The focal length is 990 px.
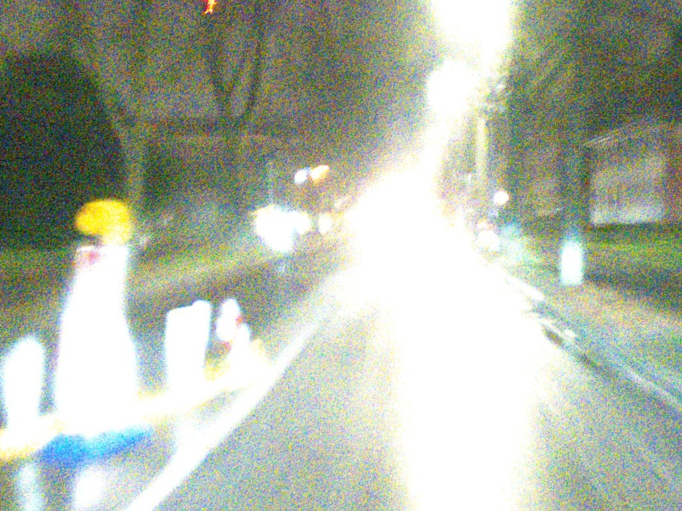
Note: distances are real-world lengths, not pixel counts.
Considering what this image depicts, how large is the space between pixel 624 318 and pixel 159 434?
7167 mm

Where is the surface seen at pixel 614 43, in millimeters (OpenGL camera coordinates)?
(5003, 3706, -17701)

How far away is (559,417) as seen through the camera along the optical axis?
23.9ft

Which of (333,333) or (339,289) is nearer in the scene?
(333,333)

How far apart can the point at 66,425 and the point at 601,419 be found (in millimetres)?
3723

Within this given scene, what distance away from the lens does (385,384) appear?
849 cm

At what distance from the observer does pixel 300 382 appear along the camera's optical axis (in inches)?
352

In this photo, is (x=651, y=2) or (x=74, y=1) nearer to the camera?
(x=651, y=2)

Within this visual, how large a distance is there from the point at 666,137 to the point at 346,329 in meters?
50.4

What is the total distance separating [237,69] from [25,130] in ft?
23.5

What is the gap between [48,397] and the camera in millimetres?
6612

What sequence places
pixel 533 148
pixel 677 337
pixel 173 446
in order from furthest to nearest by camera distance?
pixel 533 148 > pixel 677 337 > pixel 173 446

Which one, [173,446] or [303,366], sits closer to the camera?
[173,446]

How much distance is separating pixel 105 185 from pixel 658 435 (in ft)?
97.5

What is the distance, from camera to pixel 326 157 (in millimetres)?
70104

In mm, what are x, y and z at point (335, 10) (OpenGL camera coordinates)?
(-198, 8450, -35765)

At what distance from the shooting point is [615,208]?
72975 mm

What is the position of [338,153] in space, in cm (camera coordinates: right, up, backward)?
(-13, 683, -6991)

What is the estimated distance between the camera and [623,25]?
57.3ft

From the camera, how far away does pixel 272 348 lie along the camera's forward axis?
9.56 metres

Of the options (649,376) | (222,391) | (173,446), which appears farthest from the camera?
(649,376)

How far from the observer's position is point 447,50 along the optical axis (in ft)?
142

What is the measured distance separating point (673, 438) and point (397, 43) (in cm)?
3642
